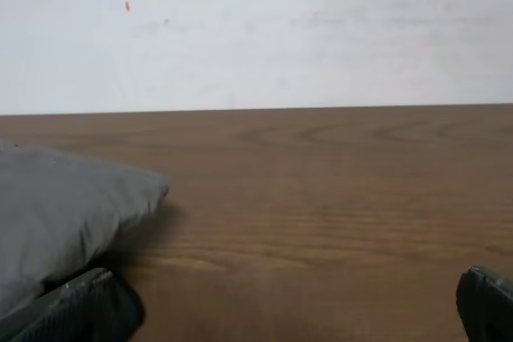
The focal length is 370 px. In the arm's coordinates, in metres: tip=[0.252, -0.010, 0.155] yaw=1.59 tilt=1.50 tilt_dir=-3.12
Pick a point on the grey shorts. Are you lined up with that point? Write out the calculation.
Grey shorts: at (6, 224)
Spot straight below the gripper: below the picture
Gap right in the picture ≈ -0.152 m
Gap up in the picture ≈ 0.084 m
Picture right, in the arm's axes = (cos(yaw), sin(yaw)) = (cos(1.59), sin(1.59)) = (-0.019, 1.000)
Picture up, in the arm's axes = (-sin(yaw), cos(yaw)) = (-1.000, -0.019)
Move = gap right × picture right + gap up × picture up = -0.152 × (-0.019, 1.000) + 0.084 × (-1.000, -0.019) = (-0.081, -0.154) m
Target = tip + move = (0.252, -0.010) + (-0.081, -0.154) = (0.171, -0.164) m
Distance to move = √((-0.081)² + (-0.154)²) = 0.174 m
Lined up (within 0.02 m)? 0.174 ≥ 0.02, so no
